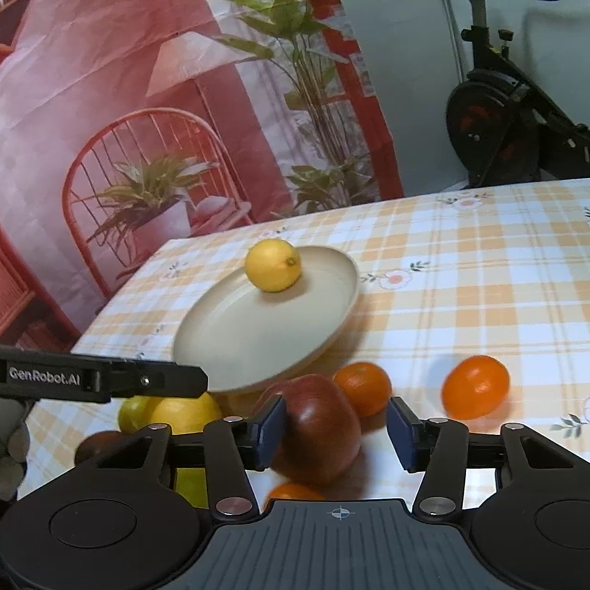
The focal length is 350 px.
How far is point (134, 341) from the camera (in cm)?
41.5
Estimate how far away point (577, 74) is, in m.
0.77
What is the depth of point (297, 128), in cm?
80.1
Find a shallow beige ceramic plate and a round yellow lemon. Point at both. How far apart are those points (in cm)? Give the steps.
Shallow beige ceramic plate: pixel (248, 337), depth ≈ 32.7 cm
Round yellow lemon: pixel (271, 262), depth ≈ 33.1 cm
Gap across the image ≈ 7.6 cm
Depth gap = 33.1 − 32.7 = 0.4 cm
Distance = √(gap across the image² + depth gap²) = √(7.6² + 0.4²) = 7.6 cm
